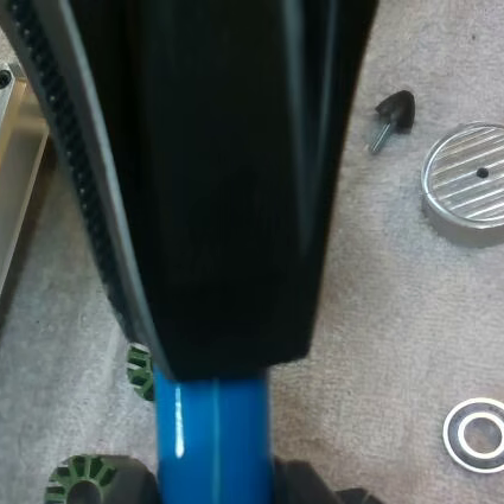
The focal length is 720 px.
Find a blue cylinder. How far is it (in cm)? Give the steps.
Location: (214, 457)
Edge pixels: (159, 469), (269, 466)
Size in the image = √((269 − 159)² + (469 − 466)²) = 110 px
Actual size ≈ 1.4 cm
Distance = focal length × actual size ÷ size in the image = 720 × 1.4 ÷ 110 = 9.2 cm
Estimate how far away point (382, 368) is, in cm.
32.5
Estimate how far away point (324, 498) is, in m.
0.080
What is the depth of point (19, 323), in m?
0.390
